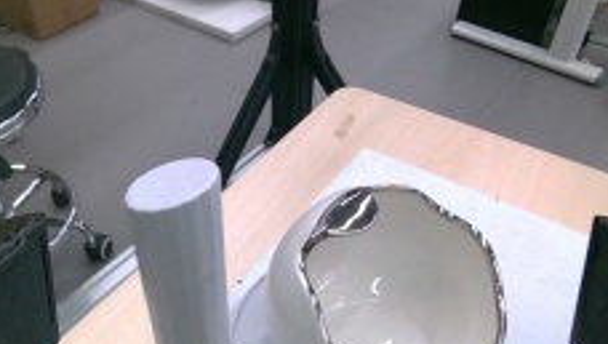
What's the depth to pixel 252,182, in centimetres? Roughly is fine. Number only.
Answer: 53
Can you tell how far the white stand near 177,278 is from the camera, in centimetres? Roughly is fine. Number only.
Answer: 12
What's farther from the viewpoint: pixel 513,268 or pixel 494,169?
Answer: pixel 494,169
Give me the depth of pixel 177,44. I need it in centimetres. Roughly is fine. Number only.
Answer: 199
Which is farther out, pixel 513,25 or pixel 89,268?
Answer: pixel 513,25
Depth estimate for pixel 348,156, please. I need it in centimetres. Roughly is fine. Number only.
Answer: 57
